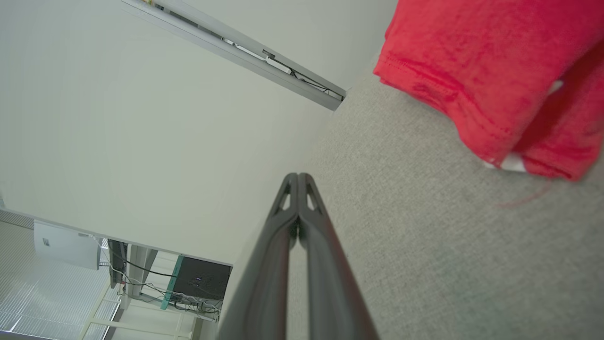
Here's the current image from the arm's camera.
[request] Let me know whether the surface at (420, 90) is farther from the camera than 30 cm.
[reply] no
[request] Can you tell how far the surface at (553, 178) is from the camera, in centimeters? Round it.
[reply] 10 cm
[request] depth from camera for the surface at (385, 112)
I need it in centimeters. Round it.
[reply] 24 cm
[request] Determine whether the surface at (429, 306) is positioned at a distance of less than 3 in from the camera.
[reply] no
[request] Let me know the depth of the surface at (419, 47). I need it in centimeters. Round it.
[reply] 16 cm
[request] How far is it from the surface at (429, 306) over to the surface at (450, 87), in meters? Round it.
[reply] 0.13 m
